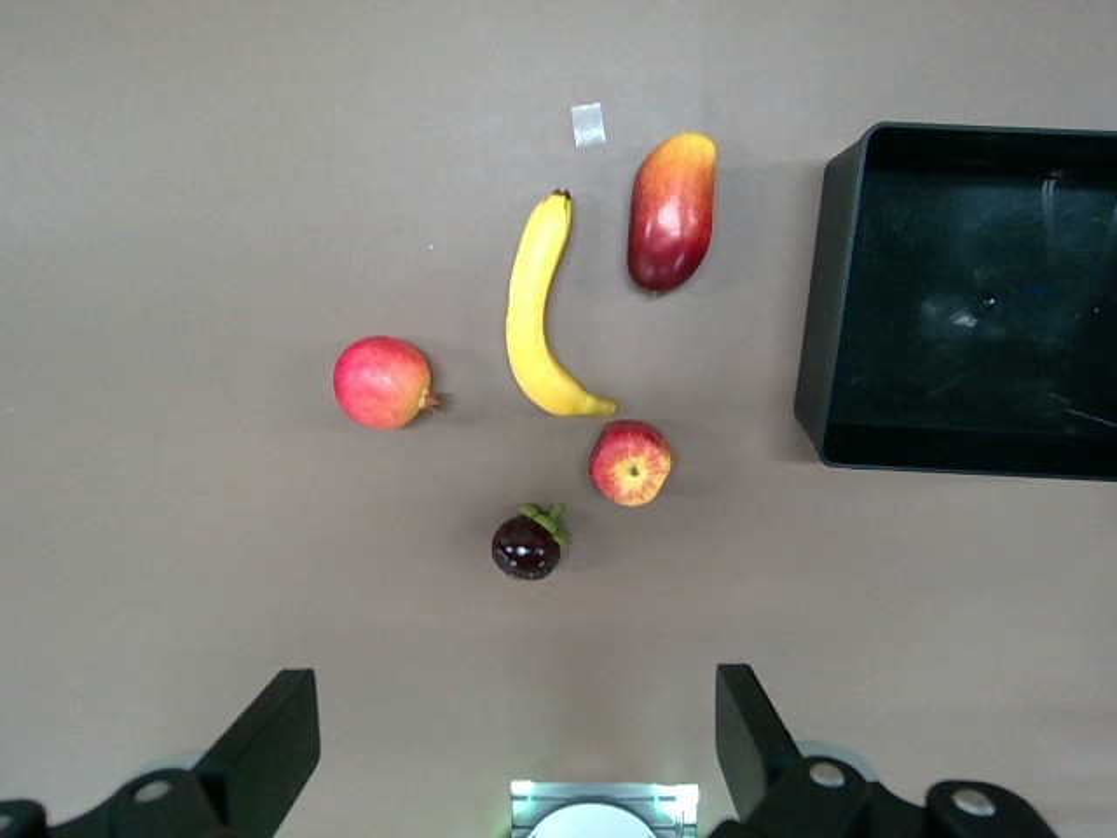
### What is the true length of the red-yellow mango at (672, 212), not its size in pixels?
4.6 inches

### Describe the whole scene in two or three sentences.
Several fruits, including a banana, a mango and an apple, are spread out on a plain grey-brown surface. An open black bin sits on the right, and a small piece of silvery tape is stuck near the top. Dark gripper fingers reach in from the bottom corners.

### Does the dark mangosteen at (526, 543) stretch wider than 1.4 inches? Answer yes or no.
yes

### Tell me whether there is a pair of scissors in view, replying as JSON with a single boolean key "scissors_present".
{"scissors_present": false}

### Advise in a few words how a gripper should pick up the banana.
Grip gently across its middle.

